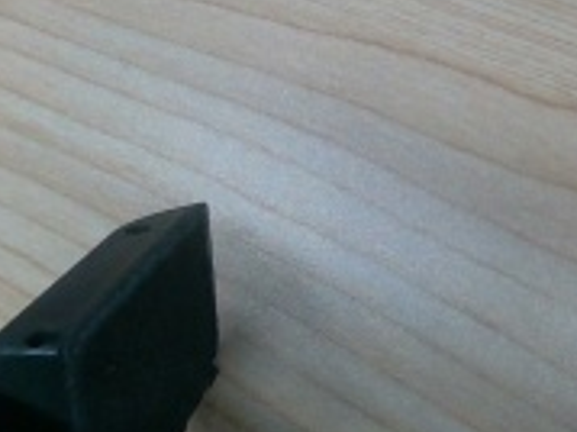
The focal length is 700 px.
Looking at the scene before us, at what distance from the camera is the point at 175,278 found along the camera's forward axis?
0.083 metres

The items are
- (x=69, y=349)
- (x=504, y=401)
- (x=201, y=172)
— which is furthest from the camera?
(x=201, y=172)

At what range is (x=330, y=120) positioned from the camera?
12.2 centimetres

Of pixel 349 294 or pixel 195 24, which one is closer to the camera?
pixel 349 294

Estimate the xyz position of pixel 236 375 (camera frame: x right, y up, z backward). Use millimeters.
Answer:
(-7, -23, -104)

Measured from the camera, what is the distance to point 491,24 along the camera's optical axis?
12.7 centimetres

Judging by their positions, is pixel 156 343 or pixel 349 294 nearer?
pixel 156 343

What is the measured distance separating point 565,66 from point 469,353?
5.7 centimetres

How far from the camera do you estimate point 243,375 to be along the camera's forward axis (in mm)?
103

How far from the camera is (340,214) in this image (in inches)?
4.45

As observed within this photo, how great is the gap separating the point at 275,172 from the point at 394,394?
42 mm

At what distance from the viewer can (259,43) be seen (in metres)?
0.133

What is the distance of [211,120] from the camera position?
12.6 centimetres

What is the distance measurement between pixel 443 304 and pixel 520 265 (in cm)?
1.4

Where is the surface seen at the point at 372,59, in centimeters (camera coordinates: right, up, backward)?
(1.6, 2.8, -12.7)

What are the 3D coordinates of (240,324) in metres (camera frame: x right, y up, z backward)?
(-0.007, -0.016, -0.107)

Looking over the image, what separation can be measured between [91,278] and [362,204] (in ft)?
0.162

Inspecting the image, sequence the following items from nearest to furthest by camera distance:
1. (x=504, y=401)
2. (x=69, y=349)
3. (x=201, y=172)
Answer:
1. (x=69, y=349)
2. (x=504, y=401)
3. (x=201, y=172)

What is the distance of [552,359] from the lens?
9.6cm

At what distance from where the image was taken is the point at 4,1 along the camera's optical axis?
0.484ft

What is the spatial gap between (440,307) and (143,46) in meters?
0.075

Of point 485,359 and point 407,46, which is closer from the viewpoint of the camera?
point 485,359
